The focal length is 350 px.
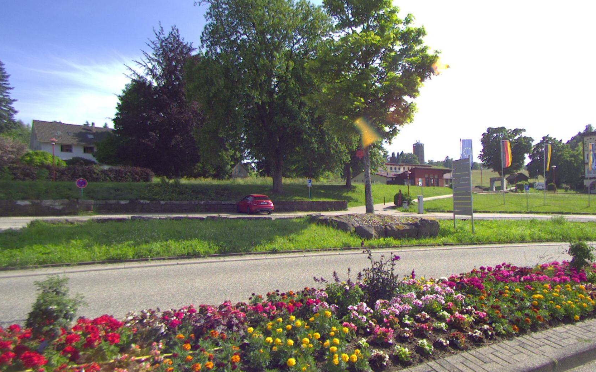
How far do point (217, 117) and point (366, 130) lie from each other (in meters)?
19.2

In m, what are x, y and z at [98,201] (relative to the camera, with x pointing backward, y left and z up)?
(-25.50, 13.98, -1.10)

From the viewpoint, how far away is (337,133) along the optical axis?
14268 millimetres

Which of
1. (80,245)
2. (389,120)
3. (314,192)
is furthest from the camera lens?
(314,192)

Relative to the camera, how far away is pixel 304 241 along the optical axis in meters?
9.88

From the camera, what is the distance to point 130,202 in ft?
86.8

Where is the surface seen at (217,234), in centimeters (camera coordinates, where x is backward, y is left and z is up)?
(-981, 221, -130)

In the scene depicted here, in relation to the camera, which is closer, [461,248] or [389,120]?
[461,248]

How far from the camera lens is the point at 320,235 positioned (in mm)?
10688

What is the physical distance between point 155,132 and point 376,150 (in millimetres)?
33454

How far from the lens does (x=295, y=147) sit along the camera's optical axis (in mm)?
36526

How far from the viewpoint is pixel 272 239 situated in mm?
9701

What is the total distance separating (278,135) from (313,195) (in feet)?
22.8

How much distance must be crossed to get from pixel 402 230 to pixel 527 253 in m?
3.53

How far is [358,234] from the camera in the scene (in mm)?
10952

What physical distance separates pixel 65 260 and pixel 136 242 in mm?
1482

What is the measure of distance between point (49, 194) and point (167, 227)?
57.4ft

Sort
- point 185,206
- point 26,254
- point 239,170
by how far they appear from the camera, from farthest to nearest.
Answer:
point 239,170
point 185,206
point 26,254

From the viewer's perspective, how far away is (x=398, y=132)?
13758 millimetres

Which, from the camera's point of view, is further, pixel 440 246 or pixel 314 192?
pixel 314 192

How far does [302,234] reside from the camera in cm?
1053

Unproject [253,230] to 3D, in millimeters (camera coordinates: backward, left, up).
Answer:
(-10522, 1318, -1260)

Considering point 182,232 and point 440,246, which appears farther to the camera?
point 440,246
